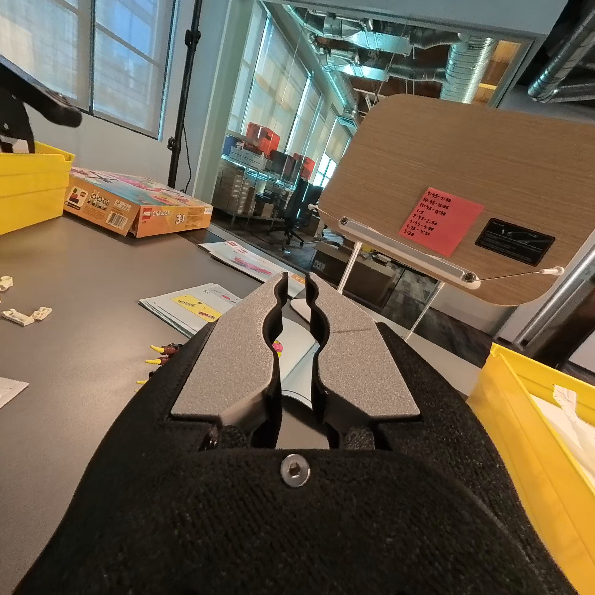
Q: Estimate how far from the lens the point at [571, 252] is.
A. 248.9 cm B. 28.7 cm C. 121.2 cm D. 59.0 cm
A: B
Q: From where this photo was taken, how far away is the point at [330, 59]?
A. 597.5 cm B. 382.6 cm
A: B
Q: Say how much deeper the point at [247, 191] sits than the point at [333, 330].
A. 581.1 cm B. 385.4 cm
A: B
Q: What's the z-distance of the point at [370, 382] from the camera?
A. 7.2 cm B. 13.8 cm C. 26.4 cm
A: A
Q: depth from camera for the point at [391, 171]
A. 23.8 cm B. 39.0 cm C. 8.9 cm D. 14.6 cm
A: B
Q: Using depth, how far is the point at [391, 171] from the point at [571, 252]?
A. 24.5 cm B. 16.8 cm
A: A
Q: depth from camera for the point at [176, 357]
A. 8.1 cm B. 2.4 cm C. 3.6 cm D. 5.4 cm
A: A
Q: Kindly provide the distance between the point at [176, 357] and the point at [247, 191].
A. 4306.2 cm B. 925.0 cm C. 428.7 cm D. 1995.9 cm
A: C
